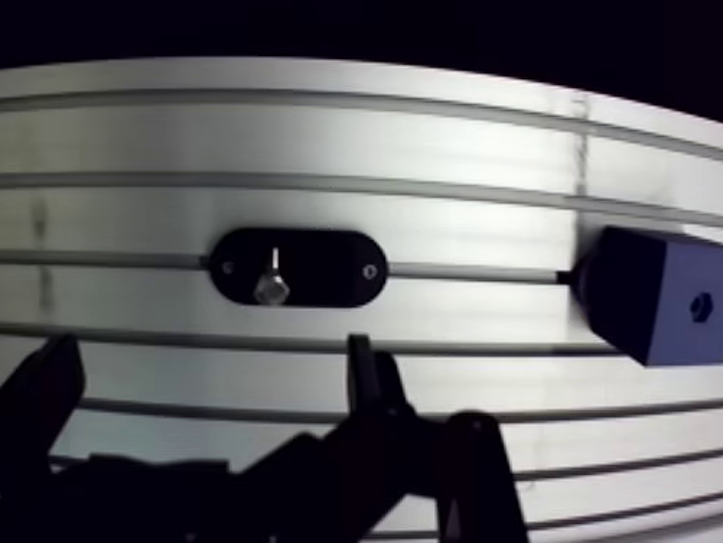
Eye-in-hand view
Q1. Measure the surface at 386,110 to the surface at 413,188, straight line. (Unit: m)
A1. ~0.051 meters.

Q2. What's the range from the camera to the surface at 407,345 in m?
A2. ~0.354 meters.

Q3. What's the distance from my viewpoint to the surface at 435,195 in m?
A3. ~0.336 meters.

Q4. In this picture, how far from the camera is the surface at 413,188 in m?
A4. ~0.336 meters.

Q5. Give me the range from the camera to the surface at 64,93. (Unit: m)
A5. ~0.293 meters.

